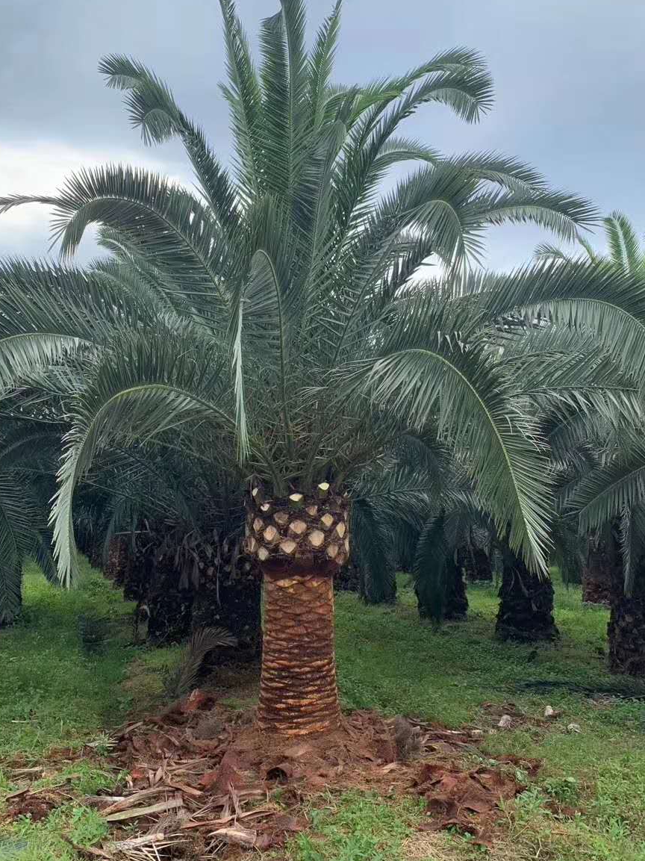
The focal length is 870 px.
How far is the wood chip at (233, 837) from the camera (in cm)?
539.5
